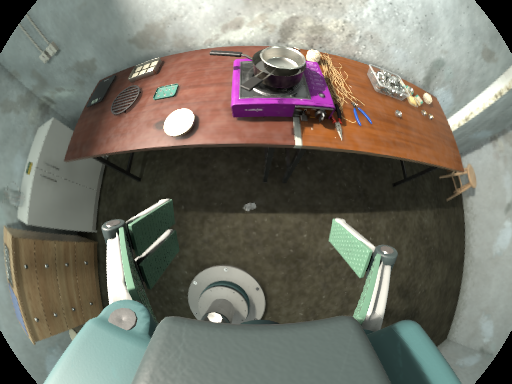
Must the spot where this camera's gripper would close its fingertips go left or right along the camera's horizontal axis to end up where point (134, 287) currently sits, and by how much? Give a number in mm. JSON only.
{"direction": "left", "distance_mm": 43}

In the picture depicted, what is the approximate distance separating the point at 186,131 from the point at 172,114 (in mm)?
108

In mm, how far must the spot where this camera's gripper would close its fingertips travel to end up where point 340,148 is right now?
502

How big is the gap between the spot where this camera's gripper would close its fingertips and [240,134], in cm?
43.8

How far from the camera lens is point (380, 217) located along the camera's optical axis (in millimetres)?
1225

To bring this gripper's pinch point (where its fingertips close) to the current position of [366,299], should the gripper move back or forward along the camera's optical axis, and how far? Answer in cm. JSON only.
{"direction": "back", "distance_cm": 10.9}

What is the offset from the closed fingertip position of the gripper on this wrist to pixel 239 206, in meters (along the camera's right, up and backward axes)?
(-0.116, -0.065, -1.076)

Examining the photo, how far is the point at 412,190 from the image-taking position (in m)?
1.28

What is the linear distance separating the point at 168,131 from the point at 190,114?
0.316 ft

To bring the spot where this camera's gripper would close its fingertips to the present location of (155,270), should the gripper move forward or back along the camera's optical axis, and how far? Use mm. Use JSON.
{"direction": "back", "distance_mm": 49}

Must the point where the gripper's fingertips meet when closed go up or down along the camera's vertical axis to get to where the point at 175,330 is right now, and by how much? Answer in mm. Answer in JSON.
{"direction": "up", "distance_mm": 20}

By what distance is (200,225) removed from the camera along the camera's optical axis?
3.988ft

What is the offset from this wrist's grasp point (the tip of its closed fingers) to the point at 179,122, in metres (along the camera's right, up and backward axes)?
(-0.263, 0.280, -0.364)

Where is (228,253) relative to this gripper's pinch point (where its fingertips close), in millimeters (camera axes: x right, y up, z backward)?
(-191, -395, -1002)

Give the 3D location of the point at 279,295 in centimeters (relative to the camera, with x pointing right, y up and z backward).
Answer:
(16.9, -74.6, -110.5)

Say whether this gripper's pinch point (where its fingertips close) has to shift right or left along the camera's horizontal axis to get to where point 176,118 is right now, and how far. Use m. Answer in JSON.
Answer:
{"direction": "left", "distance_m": 0.278}

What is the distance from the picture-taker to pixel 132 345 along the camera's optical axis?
0.93 inches

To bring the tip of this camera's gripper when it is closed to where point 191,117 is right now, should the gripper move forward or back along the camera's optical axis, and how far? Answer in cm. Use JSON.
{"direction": "forward", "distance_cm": 36.5}

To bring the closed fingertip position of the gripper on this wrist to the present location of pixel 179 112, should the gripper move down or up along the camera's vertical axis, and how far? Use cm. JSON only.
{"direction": "up", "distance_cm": 32.4}
